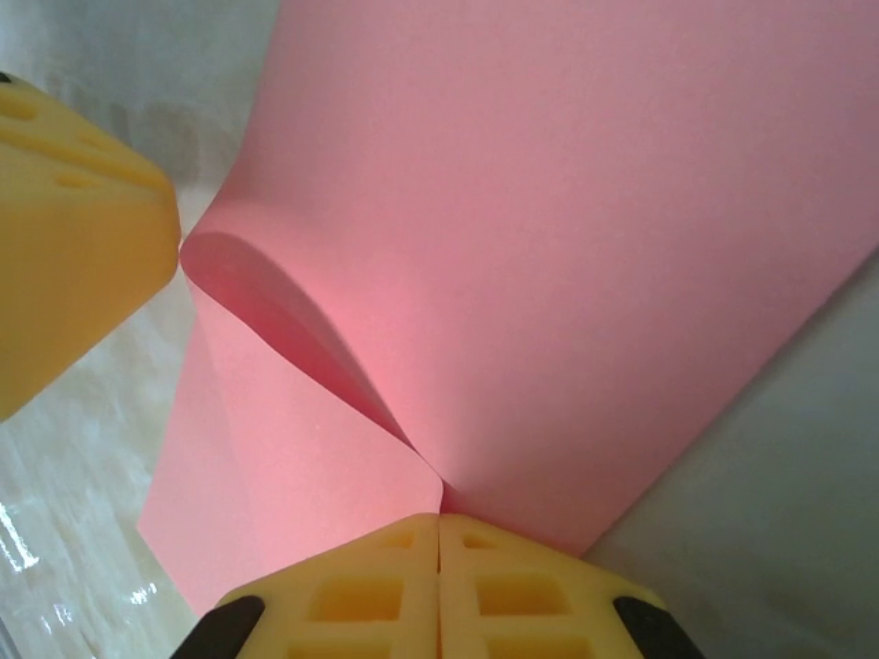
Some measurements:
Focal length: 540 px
> Tell me if the tool tip is pointed at the pink paper located at (x=532, y=227) with no more than 4 centimetres of miss.
No.
> How much distance separates the camera from the pink paper located at (x=532, y=227)? Roughly is fine.
7 centimetres.
